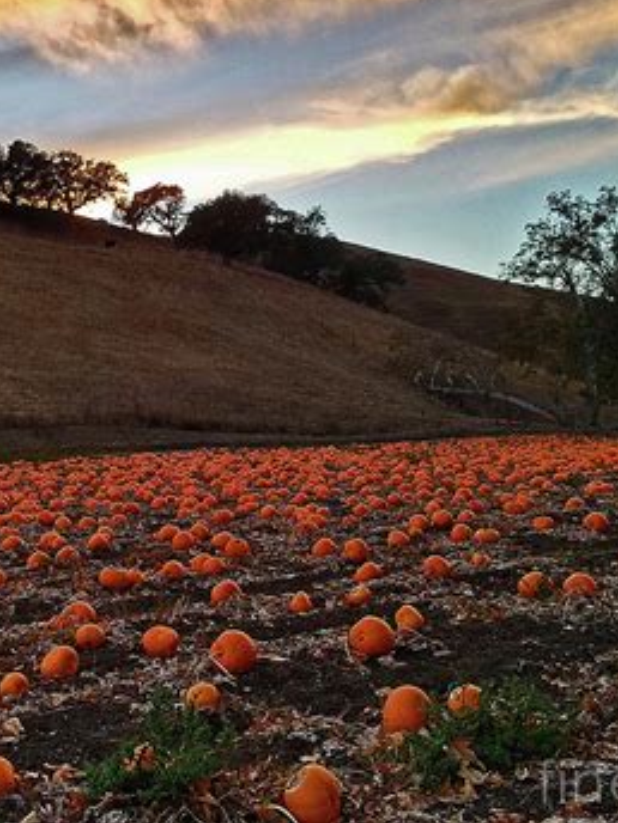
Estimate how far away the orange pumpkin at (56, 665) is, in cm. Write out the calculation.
Edge pixels: (39, 662), (79, 662)
True span: about 26.9 cm
Span in the image = 79 - 39 = 40 px
Focal length: about 950 px
Depth = focal length * true span / span in the image = 950 * 26.9 / 40 = 638.9 cm
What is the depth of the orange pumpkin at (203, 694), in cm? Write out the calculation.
Edge pixels: (184, 695), (221, 695)
True span: about 21.3 cm
Span in the image = 221 - 184 = 37 px
Depth = focal length * true span / span in the image = 950 * 21.3 / 37 = 546.9 cm
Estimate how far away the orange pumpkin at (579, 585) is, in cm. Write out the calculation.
Edge pixels: (562, 584), (597, 584)
True span: about 27.3 cm
Span in the image = 597 - 562 = 35 px
Depth = focal length * true span / span in the image = 950 * 27.3 / 35 = 741.0 cm
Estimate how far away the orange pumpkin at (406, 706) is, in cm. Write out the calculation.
Edge pixels: (380, 710), (430, 710)
True span: about 26.1 cm
Span in the image = 430 - 380 = 50 px
Depth = focal length * true span / span in the image = 950 * 26.1 / 50 = 495.9 cm
